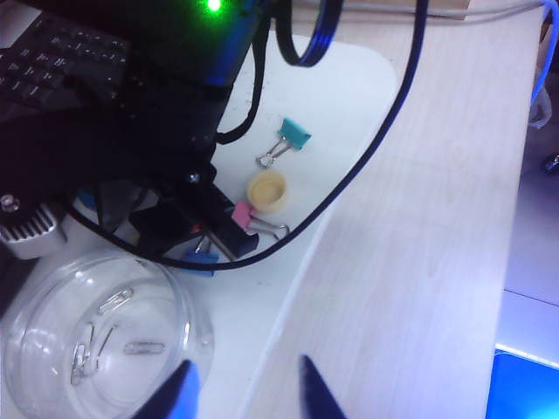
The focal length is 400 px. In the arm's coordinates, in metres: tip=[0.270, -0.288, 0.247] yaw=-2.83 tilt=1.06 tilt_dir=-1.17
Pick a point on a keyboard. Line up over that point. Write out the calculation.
Keyboard: pixel (58, 52)
Spot straight below the gripper: below the picture
Offset right in the picture ≈ -0.237 m
Offset up in the picture ≈ 0.312 m
Picture right, in the arm's axes = (cos(yaw), sin(yaw)) = (cos(-2.83), sin(-2.83)) = (-0.952, -0.307)
Picture up, in the arm's axes = (-sin(yaw), cos(yaw)) = (0.307, -0.952)
Move = offset right × picture right + offset up × picture up = -0.237 × (-0.952, -0.307) + 0.312 × (0.307, -0.952) = (0.321, -0.224) m
Target = tip + move = (0.270, -0.288) + (0.321, -0.224) = (0.591, -0.512) m
Length of the move = √(0.321² + (-0.224)²) = 0.391 m
Lined up before the move (within 0.02 m)? 0.391 ≥ 0.02, so no
